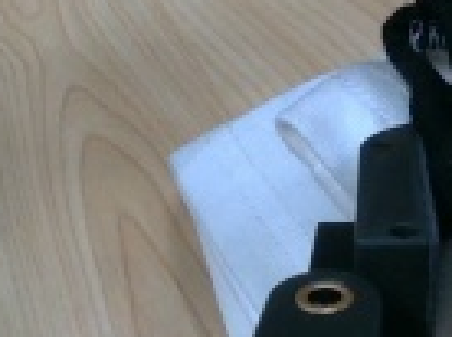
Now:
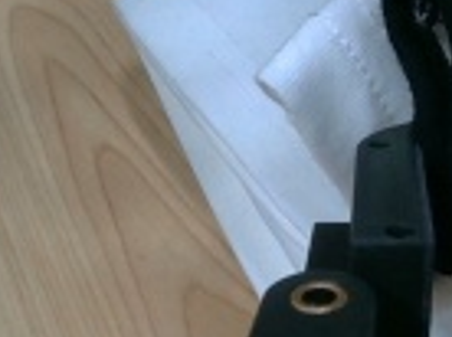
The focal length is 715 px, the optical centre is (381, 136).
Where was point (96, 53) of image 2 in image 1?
[175, 214]
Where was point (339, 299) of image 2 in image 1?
on the gripper
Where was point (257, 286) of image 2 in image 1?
out of view
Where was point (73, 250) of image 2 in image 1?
out of view
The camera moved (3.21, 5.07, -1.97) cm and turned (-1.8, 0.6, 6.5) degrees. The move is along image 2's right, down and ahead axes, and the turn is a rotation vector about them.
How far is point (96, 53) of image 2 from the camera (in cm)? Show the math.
Same point in image 1: (175, 214)
Lens distortion: small
Without the rotation = (175, 214) rotated by (1.8, -0.6, -6.5) degrees = (176, 215)
Disparity in y = 215 - 53 = 162 px
Pixels from centre = 215 - 136 = 79 px
Depth = (focal length · move down - pixels from centre · move ahead) / disparity = (715 · 5.07 - 79 · (-1.97)) / 162 = (3625.05 - (-155.63)) / 162 = 3780.68 / 162 = 23.3 cm
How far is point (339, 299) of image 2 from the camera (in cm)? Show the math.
Same point in image 1: it moves with the camera, so can't triangulate
Depth by eye ≈ 7.0 cm
